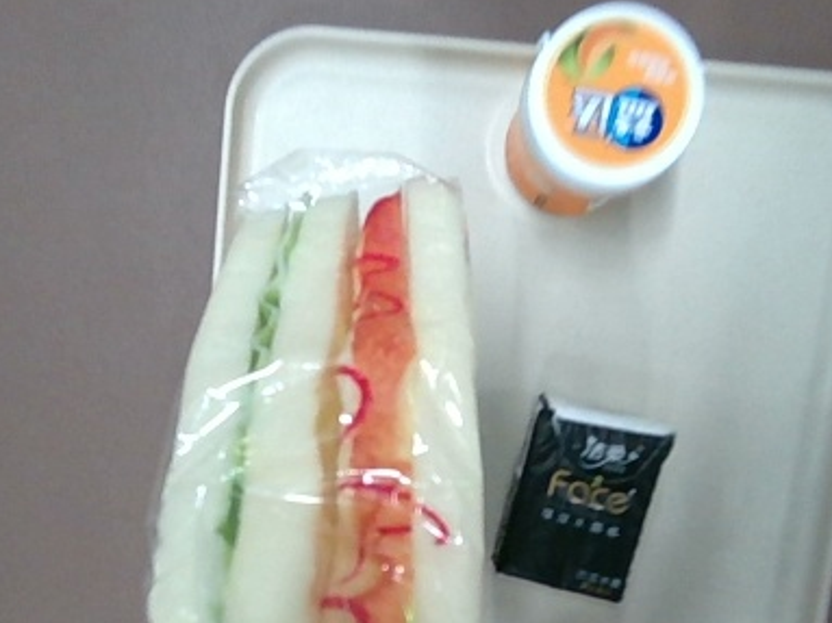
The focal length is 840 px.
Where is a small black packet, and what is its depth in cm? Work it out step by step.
Location: (589, 463)
Endpoints: (553, 584), (609, 413)
Apparent span = sqrt((609 - 553)^2 + (584 - 413)^2) = 180 px
Real span ≈ 7.0 cm
Depth = focal length * real span / apparent span = 840 * 7.0 / 180 = 32.7 cm
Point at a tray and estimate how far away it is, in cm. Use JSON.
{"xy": [704, 307], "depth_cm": 33.8}
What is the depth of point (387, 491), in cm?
12.6
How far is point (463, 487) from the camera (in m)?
0.129
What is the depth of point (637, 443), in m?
0.318
